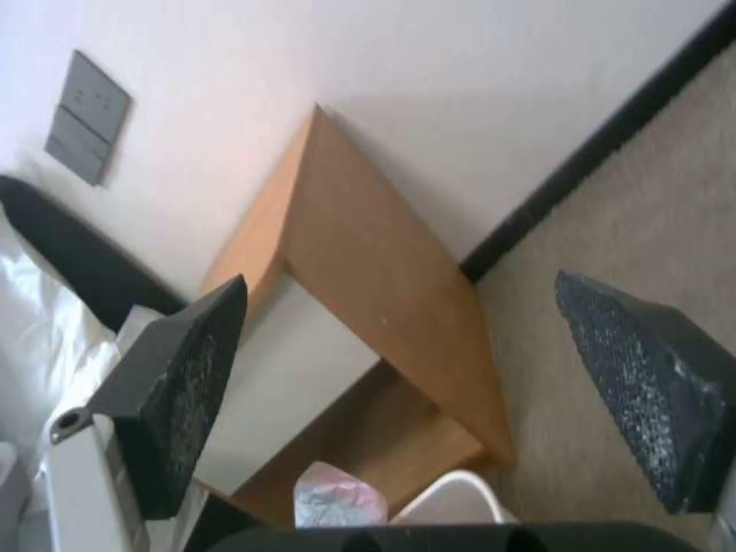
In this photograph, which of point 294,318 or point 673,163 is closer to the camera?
point 294,318

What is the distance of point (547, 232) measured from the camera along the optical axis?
2.393 feet

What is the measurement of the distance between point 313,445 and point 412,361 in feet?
1.426

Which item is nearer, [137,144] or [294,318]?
[294,318]

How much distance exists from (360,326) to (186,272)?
54.5 centimetres

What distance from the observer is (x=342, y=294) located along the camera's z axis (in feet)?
1.432

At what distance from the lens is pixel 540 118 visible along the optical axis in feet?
2.194

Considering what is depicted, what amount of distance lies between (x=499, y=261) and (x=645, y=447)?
0.737 m

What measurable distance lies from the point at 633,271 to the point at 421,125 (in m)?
0.384

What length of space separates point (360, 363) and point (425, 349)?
102mm

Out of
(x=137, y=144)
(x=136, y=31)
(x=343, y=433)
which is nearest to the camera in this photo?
(x=136, y=31)

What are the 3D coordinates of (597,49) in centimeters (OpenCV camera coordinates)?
(37.6, -28.1, 60.9)

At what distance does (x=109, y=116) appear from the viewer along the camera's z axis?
2.104 feet

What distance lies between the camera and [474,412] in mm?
547

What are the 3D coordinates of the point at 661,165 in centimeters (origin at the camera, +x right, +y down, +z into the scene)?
(48.5, -13.8, 61.4)

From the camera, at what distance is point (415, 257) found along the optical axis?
0.640 meters

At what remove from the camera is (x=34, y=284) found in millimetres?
655

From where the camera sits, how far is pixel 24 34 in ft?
1.835

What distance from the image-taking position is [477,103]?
650mm

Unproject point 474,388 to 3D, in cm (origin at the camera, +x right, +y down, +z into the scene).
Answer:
(16.5, 13.3, 58.3)

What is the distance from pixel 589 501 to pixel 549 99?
486 millimetres

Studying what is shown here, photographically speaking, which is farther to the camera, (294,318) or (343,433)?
(343,433)

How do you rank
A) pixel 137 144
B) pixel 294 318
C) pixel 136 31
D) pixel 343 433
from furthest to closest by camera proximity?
1. pixel 343 433
2. pixel 137 144
3. pixel 136 31
4. pixel 294 318
